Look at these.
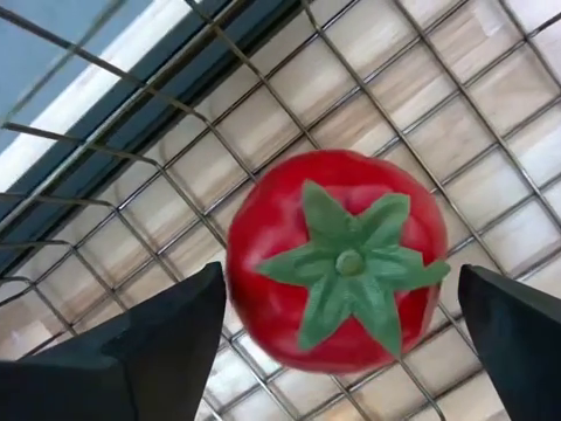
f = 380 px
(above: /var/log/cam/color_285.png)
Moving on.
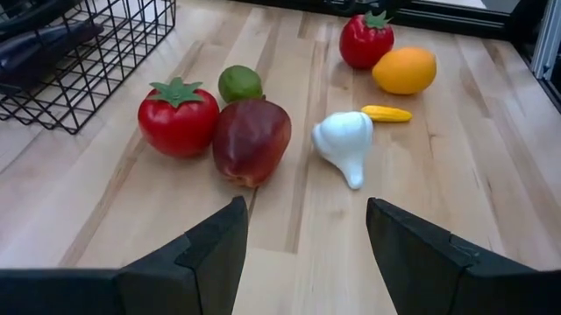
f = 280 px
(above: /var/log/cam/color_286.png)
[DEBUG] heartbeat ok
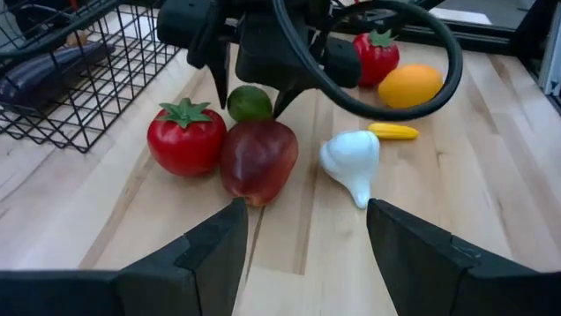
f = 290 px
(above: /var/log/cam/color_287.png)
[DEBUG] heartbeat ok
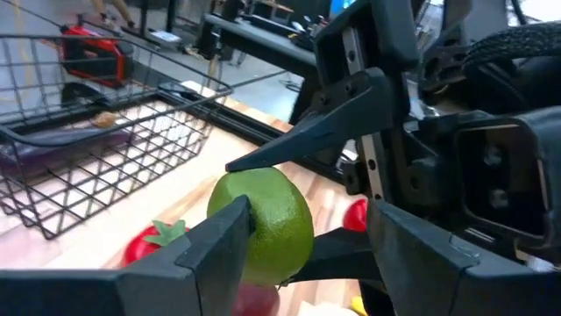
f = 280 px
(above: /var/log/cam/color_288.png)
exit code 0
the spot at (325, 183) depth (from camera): 519 mm
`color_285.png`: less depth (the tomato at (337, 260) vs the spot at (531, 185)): the tomato at (337, 260)
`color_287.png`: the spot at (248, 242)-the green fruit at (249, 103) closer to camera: the spot at (248, 242)
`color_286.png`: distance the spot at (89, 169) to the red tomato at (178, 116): 109 mm
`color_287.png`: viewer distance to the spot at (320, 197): 276 mm
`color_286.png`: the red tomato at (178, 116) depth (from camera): 234 mm
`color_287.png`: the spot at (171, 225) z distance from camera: 248 mm
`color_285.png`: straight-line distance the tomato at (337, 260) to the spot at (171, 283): 104 mm
